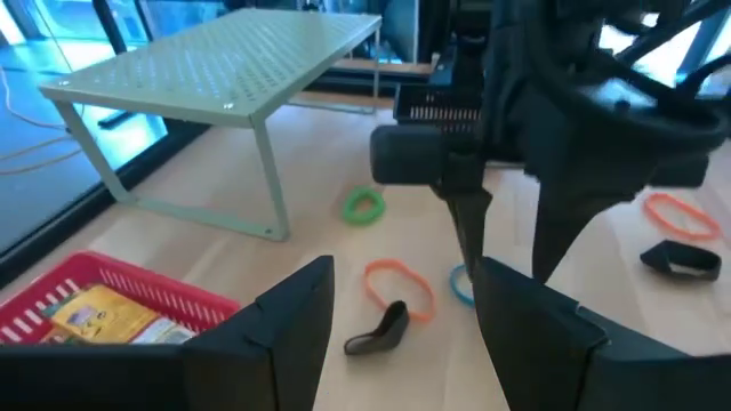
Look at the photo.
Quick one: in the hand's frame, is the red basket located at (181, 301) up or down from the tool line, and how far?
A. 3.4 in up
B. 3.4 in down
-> B
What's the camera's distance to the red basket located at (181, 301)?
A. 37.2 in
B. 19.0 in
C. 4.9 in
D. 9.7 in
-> D
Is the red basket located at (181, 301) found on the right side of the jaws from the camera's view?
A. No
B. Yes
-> A
